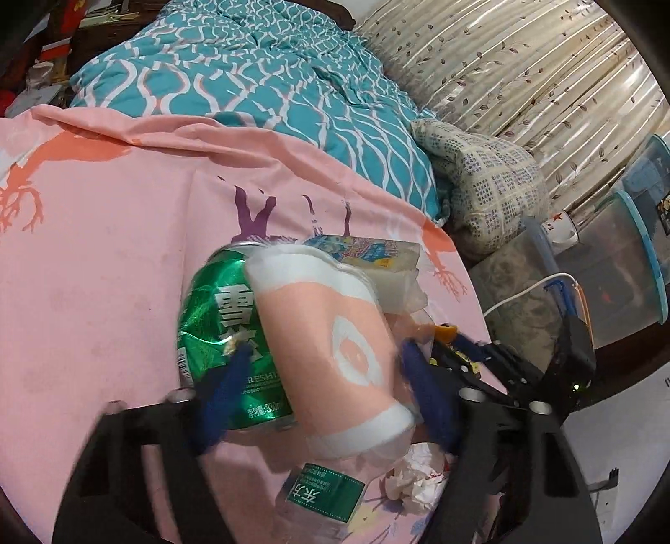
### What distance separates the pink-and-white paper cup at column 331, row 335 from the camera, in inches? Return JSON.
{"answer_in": 3.8}

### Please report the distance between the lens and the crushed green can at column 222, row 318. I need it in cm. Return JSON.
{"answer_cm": 12.2}

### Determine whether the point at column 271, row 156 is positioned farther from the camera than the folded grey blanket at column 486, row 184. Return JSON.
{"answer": false}

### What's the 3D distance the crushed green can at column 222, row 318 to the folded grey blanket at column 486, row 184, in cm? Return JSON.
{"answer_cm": 64.7}

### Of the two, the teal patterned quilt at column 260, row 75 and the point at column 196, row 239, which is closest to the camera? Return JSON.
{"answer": "point at column 196, row 239"}

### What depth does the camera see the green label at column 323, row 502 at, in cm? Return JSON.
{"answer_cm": 9.9}

